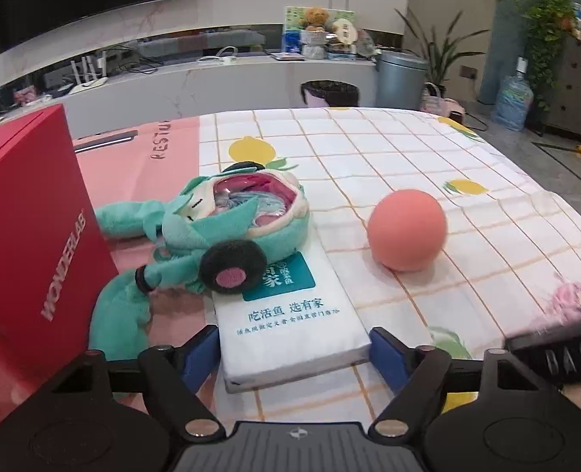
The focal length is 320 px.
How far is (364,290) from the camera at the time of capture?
0.173 metres

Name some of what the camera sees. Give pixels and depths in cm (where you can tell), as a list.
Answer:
- teal plush doll (214,232): 15.4 cm
- red box (16,245)
- white tissue pack (292,332): 13.6 cm
- pink ball (407,236): 17.2 cm

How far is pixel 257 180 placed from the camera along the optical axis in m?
0.200

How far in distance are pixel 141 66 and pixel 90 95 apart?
328 mm

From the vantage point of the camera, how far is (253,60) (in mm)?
1380

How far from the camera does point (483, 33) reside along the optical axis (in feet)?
5.172

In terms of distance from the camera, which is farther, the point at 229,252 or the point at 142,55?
the point at 142,55

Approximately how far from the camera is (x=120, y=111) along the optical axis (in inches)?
50.98

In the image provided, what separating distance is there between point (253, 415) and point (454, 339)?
10.7 cm

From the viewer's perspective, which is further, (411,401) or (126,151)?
(126,151)

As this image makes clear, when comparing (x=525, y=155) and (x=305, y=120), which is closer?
(x=305, y=120)

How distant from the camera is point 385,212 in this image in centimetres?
17.9

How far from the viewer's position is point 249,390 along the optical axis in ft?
0.411

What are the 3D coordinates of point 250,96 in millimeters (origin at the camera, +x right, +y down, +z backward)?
(-190, -660, -1418)

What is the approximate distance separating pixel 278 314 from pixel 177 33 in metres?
1.716

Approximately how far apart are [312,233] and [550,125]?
277.9 cm

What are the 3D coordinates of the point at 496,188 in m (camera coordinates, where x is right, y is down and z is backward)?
(0.200, -0.049, -0.268)

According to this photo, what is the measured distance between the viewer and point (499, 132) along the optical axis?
169.0cm
